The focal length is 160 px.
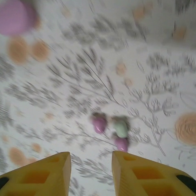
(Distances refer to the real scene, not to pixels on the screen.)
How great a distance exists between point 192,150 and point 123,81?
4.43 inches

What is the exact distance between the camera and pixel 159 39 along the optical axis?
0.569 feet

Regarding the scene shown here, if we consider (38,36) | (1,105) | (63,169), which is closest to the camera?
(63,169)

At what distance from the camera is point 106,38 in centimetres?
19.1

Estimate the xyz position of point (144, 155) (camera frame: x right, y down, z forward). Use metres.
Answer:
(0.060, 0.074, 0.208)

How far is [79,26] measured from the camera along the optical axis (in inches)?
7.80

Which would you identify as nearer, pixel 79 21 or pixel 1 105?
pixel 79 21

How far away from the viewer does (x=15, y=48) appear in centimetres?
23.7

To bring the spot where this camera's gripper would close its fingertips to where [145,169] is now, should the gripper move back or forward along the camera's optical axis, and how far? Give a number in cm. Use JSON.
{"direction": "back", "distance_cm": 2.1}

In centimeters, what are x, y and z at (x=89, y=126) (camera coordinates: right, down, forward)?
(-1.3, 4.1, 22.5)

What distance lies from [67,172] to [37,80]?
7.24 inches

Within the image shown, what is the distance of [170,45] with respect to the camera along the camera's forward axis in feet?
0.563

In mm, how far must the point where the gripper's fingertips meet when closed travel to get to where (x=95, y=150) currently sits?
143

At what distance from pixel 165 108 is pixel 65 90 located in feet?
0.428

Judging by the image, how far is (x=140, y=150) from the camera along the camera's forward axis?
8.20 inches

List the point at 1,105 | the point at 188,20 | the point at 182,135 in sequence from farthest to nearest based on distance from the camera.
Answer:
the point at 1,105 > the point at 182,135 > the point at 188,20

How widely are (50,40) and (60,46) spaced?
0.060 ft

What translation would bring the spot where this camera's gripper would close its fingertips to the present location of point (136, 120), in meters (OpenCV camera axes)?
(0.052, -0.008, 0.108)

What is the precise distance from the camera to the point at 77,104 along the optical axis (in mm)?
224

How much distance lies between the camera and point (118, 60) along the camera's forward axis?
19.2 cm

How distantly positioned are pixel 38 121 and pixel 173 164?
0.202 m

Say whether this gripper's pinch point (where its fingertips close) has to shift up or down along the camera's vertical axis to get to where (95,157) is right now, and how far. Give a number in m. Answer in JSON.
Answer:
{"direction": "down", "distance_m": 0.051}

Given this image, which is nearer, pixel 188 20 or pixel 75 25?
pixel 188 20

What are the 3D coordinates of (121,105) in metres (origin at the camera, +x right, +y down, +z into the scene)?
(0.029, 0.009, 0.203)

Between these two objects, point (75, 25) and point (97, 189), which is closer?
point (75, 25)

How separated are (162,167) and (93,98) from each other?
5.88 inches

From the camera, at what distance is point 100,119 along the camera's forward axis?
21.0 cm
